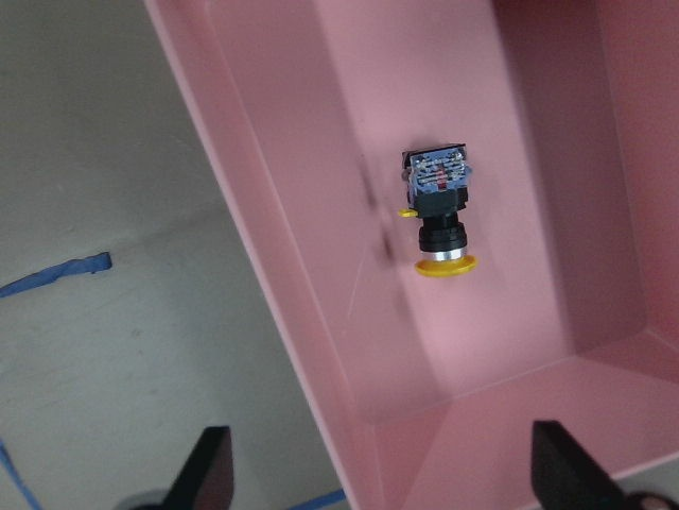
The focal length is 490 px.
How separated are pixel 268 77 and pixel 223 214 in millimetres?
85

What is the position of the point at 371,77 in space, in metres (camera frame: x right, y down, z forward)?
(0.018, -0.103, 0.284)

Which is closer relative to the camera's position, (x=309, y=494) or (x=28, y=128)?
(x=28, y=128)

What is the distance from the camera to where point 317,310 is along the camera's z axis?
0.319 metres

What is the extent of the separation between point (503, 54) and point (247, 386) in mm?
264

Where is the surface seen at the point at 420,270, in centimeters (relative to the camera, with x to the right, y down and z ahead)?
(4.7, 0.8, 28.9)

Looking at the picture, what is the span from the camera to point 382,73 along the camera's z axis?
0.932ft

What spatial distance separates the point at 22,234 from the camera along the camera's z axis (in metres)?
0.294

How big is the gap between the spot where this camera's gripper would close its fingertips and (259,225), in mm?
122

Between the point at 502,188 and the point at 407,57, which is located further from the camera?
the point at 502,188

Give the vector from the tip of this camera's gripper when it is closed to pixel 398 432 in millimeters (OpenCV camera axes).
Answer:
(27, 63, 178)

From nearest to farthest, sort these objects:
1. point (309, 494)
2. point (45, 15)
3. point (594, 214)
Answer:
point (45, 15), point (594, 214), point (309, 494)

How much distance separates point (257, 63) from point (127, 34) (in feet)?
0.234

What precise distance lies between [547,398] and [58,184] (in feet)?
1.099

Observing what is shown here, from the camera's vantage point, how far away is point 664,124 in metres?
0.275

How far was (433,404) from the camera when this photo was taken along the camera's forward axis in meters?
0.348

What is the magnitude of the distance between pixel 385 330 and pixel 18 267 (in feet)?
0.761

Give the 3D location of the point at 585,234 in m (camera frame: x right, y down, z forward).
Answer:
(0.161, -0.015, 0.325)

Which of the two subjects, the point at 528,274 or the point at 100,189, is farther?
the point at 528,274

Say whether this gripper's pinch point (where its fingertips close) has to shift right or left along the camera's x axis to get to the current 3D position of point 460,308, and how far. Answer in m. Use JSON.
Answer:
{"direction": "right", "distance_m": 0.068}

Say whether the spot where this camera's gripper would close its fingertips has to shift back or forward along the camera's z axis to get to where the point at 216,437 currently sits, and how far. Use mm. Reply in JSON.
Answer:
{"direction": "back", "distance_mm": 24}

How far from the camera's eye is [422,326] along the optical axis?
0.330 meters

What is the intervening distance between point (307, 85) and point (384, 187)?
0.075m

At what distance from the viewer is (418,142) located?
29.7 centimetres

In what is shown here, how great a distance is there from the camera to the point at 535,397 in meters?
0.332

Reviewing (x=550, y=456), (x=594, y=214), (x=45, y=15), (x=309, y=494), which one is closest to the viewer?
(x=550, y=456)

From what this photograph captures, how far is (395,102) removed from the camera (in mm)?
289
